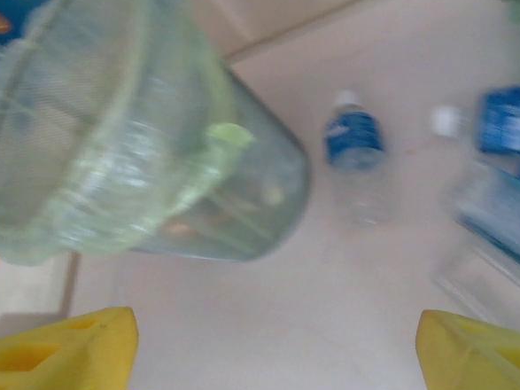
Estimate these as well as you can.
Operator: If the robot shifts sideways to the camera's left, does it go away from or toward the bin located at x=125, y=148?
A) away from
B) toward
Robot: B
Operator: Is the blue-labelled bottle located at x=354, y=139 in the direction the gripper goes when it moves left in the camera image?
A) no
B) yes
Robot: A
